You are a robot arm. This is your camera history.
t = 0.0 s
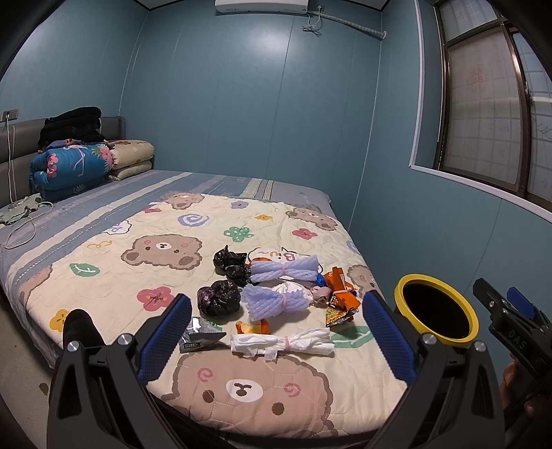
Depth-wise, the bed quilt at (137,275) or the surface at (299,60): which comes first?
Closer: the bed quilt at (137,275)
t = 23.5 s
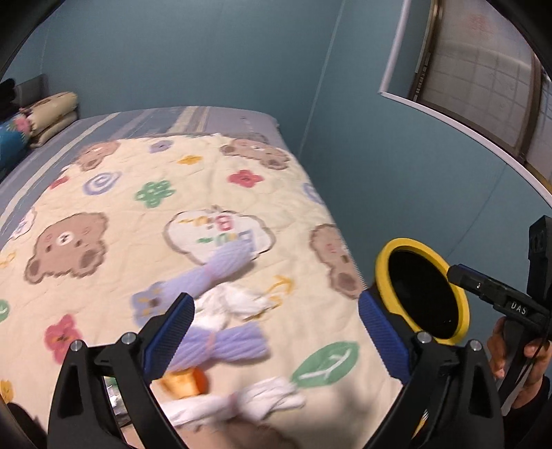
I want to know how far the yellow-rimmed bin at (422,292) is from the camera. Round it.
The yellow-rimmed bin at (422,292) sits about 45 centimetres away.
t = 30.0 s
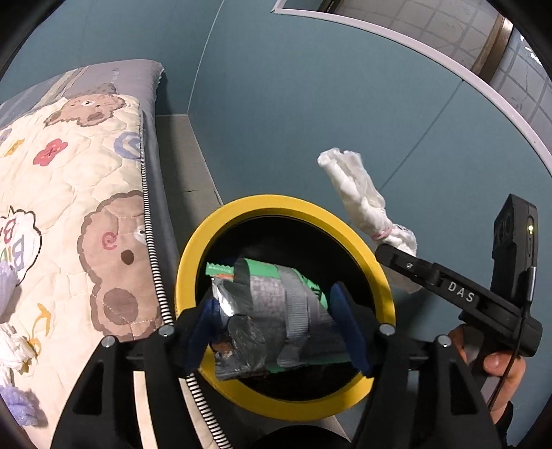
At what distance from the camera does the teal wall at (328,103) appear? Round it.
Maybe 40 centimetres.
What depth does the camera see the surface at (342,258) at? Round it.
Close to 31 centimetres.
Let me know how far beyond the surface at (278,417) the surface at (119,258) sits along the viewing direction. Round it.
About 5 centimetres.
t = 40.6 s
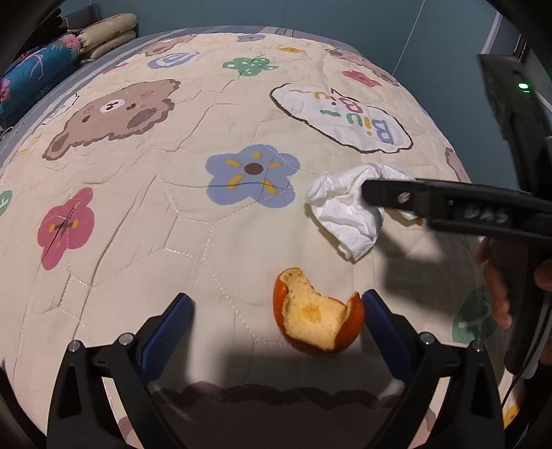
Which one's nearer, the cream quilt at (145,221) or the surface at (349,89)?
the cream quilt at (145,221)
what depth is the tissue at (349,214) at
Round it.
Approximately 14 centimetres.
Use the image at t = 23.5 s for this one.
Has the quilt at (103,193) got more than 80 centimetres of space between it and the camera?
Nope
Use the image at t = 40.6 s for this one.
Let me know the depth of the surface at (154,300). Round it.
Estimated at 10 centimetres.
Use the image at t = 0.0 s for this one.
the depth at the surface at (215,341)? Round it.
Roughly 29 centimetres.
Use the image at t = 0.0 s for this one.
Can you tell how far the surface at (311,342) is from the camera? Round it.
Close to 29 centimetres.
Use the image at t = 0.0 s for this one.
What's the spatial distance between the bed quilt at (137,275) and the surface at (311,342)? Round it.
Straight line: 39 centimetres.
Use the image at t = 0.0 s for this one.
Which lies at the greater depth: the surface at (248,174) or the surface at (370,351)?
That would be the surface at (248,174).
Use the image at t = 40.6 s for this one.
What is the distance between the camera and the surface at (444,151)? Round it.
Estimated at 24 centimetres.
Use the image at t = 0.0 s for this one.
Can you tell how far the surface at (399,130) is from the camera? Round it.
Around 109 centimetres.
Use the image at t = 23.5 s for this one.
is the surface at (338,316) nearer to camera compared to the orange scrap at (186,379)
Nope
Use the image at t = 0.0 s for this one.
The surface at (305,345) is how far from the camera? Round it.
Close to 28 centimetres.
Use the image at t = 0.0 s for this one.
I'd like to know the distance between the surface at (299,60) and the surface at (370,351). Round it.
Approximately 209 centimetres.
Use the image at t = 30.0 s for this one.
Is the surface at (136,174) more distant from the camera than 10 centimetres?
Yep
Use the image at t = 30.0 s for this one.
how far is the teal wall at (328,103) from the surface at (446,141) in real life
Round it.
Around 27 centimetres, point to point.
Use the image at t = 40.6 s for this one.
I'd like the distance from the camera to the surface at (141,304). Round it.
Maybe 10 centimetres.
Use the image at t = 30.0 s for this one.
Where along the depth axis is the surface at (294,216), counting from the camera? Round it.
30 centimetres or so.
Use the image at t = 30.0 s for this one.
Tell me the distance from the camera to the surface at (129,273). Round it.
The depth is 18 centimetres.
